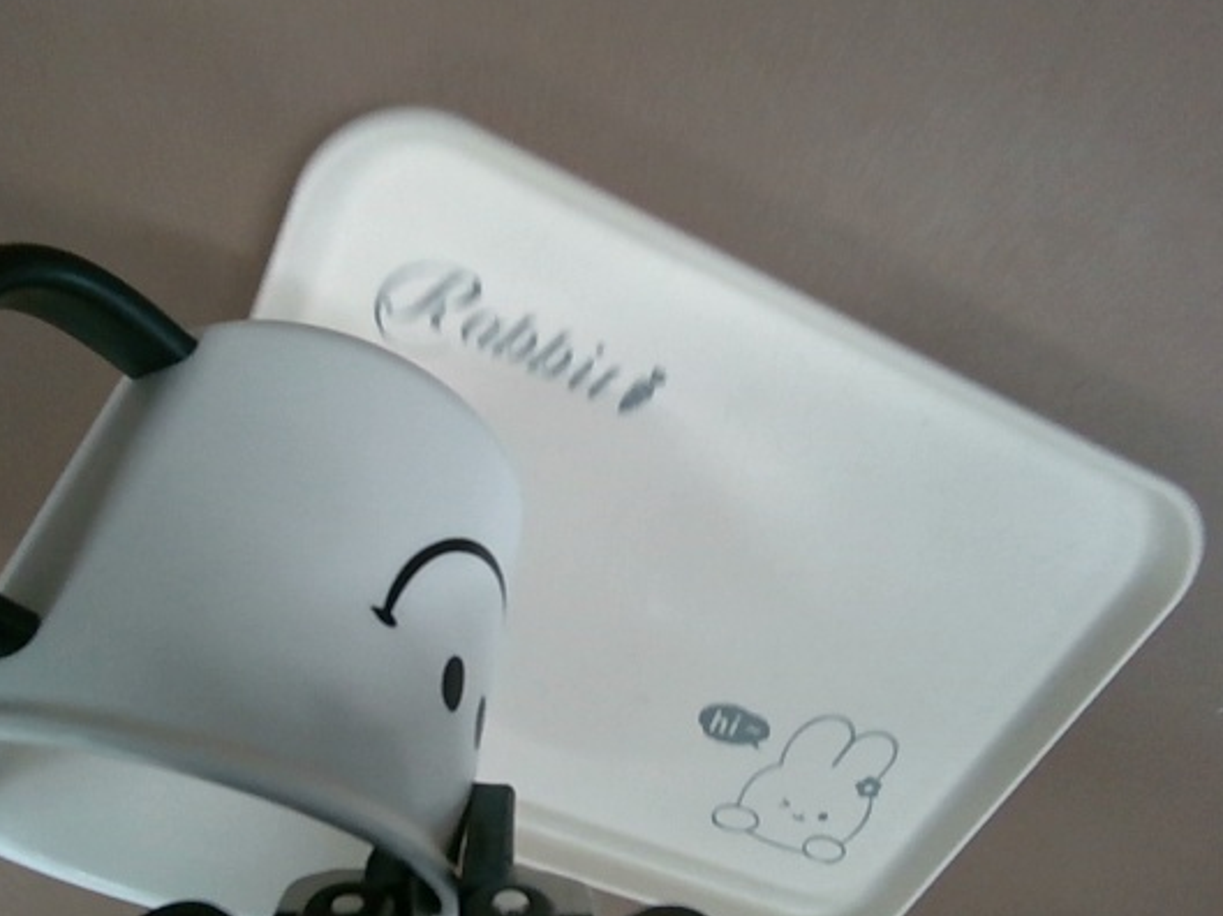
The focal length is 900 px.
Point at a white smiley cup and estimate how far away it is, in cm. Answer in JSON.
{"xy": [213, 690], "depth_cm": 12.3}
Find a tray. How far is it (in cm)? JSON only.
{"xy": [831, 586], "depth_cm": 29.9}
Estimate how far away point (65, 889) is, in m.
0.346
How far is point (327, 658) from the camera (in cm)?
13.2
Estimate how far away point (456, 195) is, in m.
0.244
